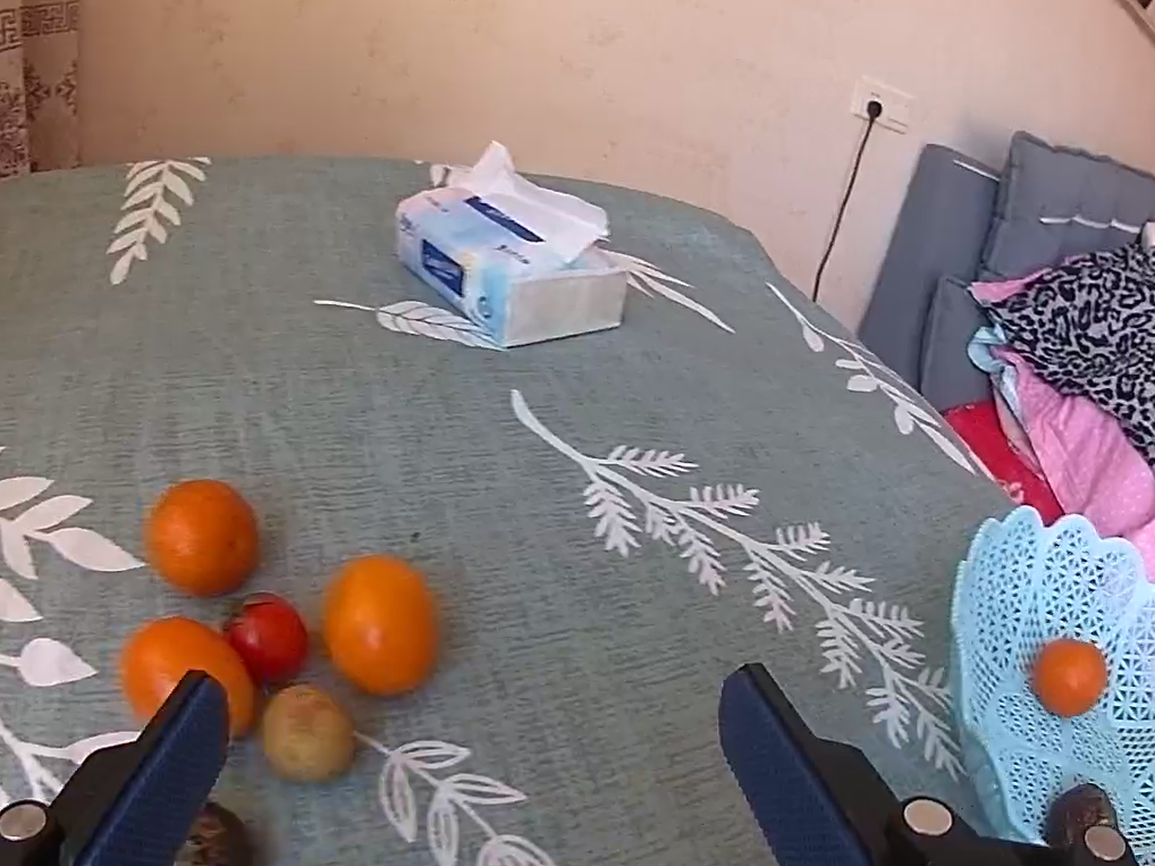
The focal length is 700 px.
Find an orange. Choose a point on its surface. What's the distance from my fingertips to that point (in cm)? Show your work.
Where the fingertips would meet: pixel (473, 668), depth ≈ 13.1 cm
Orange: pixel (377, 604), depth ≈ 20.1 cm
Ahead = object depth - fingertip depth = 20.1 - 13.1 = 7.0 cm
Right of the fingertips ≈ -2.8 cm
Down from the fingertips ≈ 0.0 cm
Total distance = sqrt(ahead^2 + right^2 + down^2) = sqrt(7.0^2 + (-2.8)^2 + 0.0^2) = 7.5 cm
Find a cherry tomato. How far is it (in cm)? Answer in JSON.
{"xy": [263, 629], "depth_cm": 19.7}
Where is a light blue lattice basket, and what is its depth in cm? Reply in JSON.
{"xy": [1033, 583], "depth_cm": 25.4}
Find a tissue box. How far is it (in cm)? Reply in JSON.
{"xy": [483, 260], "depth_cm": 36.2}
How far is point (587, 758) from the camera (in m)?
0.20
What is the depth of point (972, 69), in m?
1.10
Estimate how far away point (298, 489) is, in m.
0.27
